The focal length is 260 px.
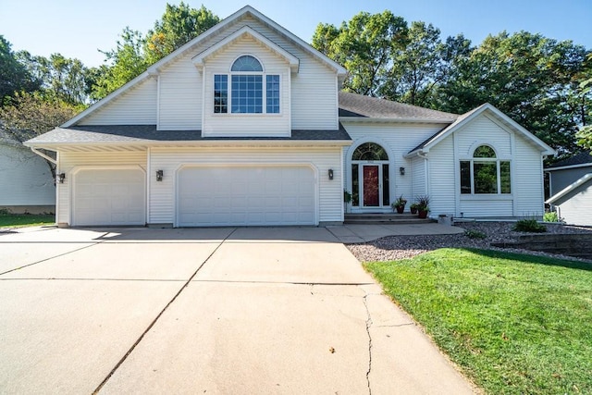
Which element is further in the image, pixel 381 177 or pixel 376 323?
pixel 381 177

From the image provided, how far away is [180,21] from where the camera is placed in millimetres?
25000

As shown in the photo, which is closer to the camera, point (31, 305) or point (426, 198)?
point (31, 305)

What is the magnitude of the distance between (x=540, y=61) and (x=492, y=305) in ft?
86.9

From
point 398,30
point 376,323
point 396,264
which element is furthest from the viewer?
point 398,30

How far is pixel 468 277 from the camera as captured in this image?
4.18 meters

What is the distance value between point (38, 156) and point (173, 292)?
71.0 feet

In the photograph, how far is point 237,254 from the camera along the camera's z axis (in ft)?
18.5

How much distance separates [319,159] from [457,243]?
524 cm

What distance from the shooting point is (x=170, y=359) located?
2.23 metres

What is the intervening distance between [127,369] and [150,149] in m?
9.18

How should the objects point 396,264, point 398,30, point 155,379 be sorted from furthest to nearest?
point 398,30
point 396,264
point 155,379

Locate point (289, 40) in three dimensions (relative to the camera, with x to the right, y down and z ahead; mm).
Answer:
(-250, -6550, 10922)

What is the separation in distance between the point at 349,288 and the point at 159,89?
10.7m

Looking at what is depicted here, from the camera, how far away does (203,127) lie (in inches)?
388

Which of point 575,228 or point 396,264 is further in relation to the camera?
point 575,228

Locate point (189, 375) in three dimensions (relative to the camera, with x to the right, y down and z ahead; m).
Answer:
(-0.83, 1.39, 2.05)

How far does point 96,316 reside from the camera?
2.94 m

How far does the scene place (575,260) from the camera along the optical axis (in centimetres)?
618

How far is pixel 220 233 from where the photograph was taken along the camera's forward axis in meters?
8.37

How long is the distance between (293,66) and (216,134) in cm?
398

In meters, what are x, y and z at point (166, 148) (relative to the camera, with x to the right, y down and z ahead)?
(-4.80, -1.81, 9.69)

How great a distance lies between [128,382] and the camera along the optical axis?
196cm
